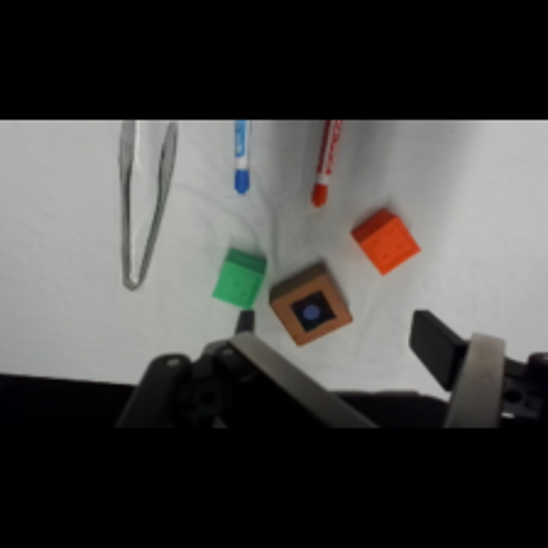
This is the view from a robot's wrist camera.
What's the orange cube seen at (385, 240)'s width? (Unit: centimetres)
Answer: 5.6 centimetres.
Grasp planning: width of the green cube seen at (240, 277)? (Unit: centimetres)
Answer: 5.7 centimetres.
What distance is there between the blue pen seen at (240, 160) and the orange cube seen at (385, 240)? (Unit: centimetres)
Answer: 20.6 centimetres.
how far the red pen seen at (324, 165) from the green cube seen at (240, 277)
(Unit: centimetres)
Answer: 18.0 centimetres.
